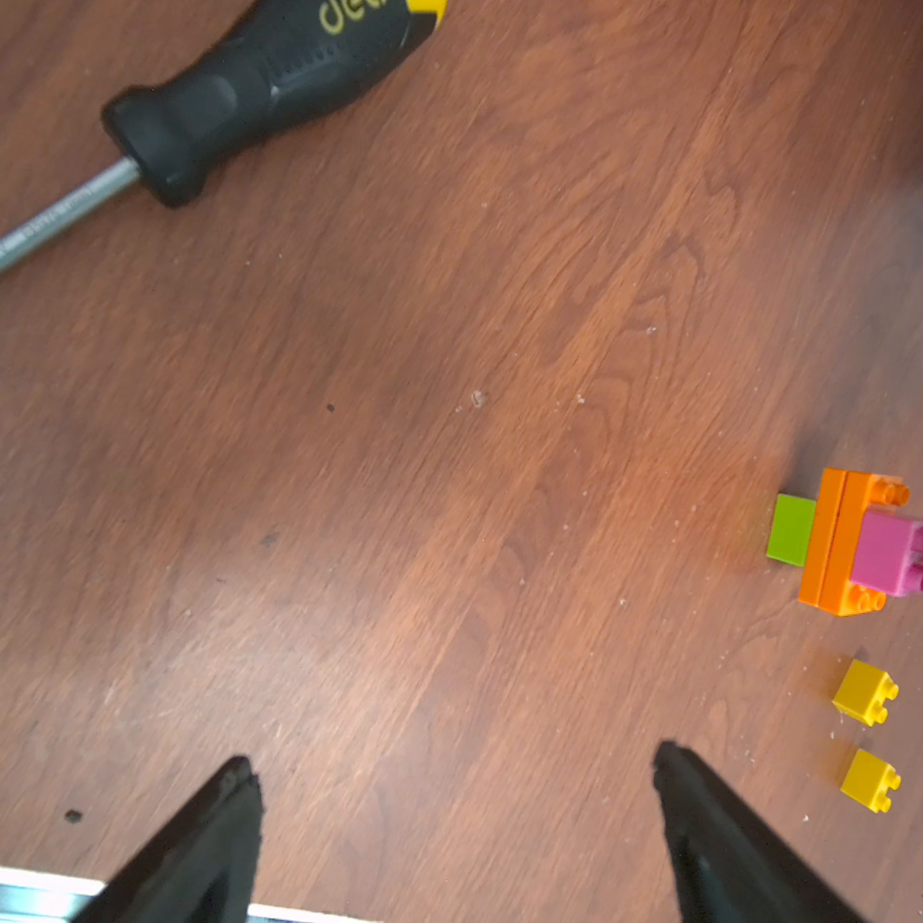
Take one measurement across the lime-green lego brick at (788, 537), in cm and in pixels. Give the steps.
Actual size ~ 3.2 cm
Opposite edges: (784, 562), (797, 497)
Apparent size = sqrt((797 - 784)**2 + (562 - 497)**2) = 66 px
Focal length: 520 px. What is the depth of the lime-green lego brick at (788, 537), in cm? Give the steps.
Distance from the camera = focal length * actual size / apparent size = 520 * 3.2 / 66 = 25.2 cm
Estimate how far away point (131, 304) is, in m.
0.128
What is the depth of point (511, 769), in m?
0.214
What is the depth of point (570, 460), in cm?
20.2
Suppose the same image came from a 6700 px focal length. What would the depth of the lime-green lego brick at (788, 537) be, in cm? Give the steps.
Distance from the camera = focal length * actual size / apparent size = 6700 * 3.2 / 66 = 324.8 cm
